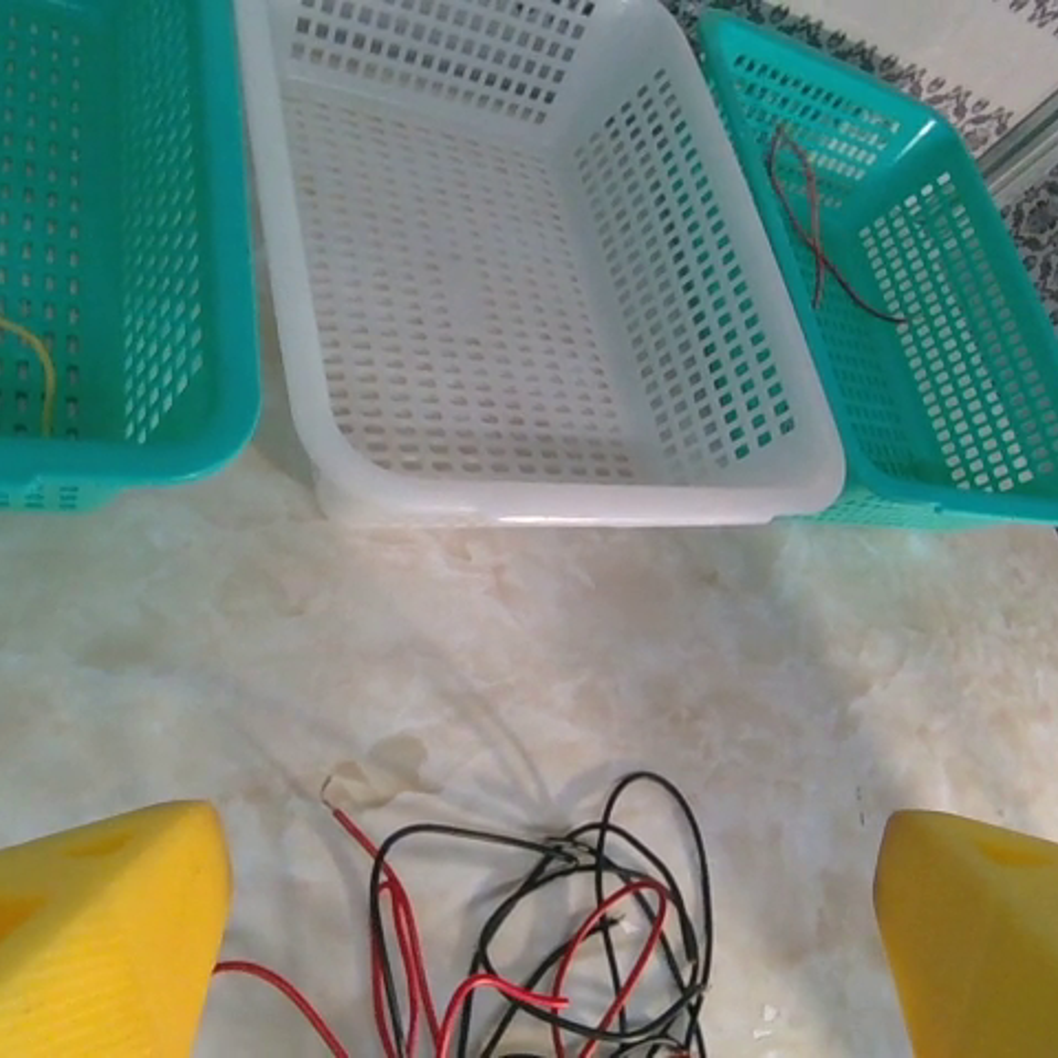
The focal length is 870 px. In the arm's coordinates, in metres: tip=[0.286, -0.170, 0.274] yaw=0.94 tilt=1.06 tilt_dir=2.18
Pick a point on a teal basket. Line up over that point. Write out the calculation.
Teal basket: pixel (54, 159)
Going straight down, the gripper lands at: (162, 966)
Gap right in the picture: about -0.117 m
Gap up in the picture: about 0.322 m
Picture right, in the arm's axes = (cos(yaw), sin(yaw)) = (cos(0.94), sin(0.94)) = (0.590, 0.808)
Picture up, in the arm's axes = (-sin(yaw), cos(yaw)) = (-0.808, 0.590)
Move = gap right * picture right + gap up * picture up = -0.117 * (0.590, 0.808) + 0.322 * (-0.808, 0.590) = (-0.329, 0.095) m
Target = tip + move = (0.286, -0.170) + (-0.329, 0.095) = (-0.043, -0.075) m
Distance to move = sqrt((-0.329)^2 + 0.095^2) = 0.342 m
Lined up before the move (within 0.02 m)? 0.342 >= 0.02, so no
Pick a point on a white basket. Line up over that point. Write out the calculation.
White basket: pixel (538, 318)
Going straight down, the gripper lands at: (162, 966)
Gap right in the picture: about 0.130 m
Gap up in the picture: about 0.336 m
Picture right, in the arm's axes = (cos(yaw), sin(yaw)) = (cos(0.94), sin(0.94)) = (0.590, 0.808)
Picture up, in the arm's axes = (-sin(yaw), cos(yaw)) = (-0.808, 0.590)
Move = gap right * picture right + gap up * picture up = 0.130 * (0.590, 0.808) + 0.336 * (-0.808, 0.590) = (-0.195, 0.303) m
Target = tip + move = (0.286, -0.170) + (-0.195, 0.303) = (0.091, 0.133) m
Distance to move = sqrt((-0.195)^2 + 0.303^2) = 0.360 m
Lined up before the move (within 0.02 m)? 0.360 >= 0.02, so no
